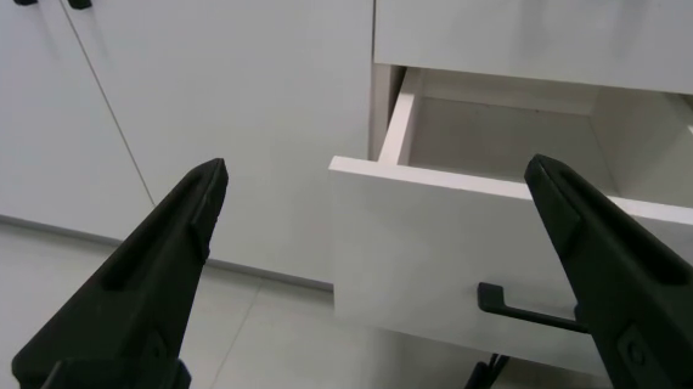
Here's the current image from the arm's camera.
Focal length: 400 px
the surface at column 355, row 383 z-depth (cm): 69.3
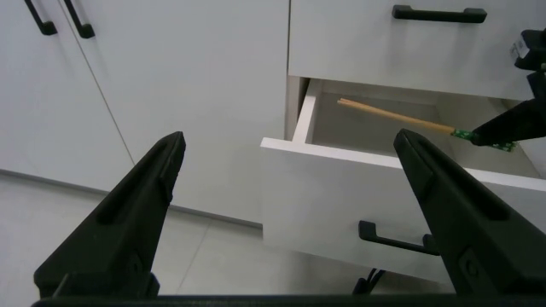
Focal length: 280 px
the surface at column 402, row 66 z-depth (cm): 40.4
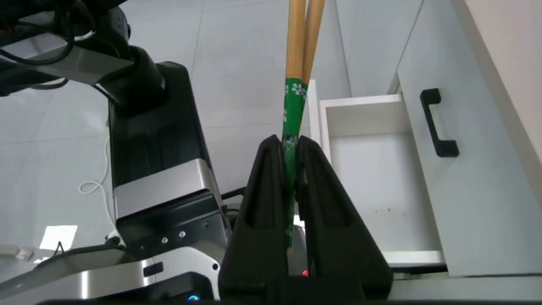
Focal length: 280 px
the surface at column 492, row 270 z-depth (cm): 28.7
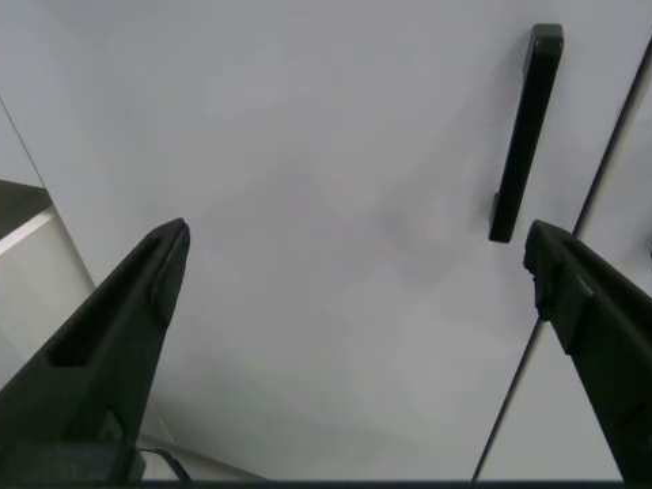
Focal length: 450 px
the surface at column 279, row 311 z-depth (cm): 36.1
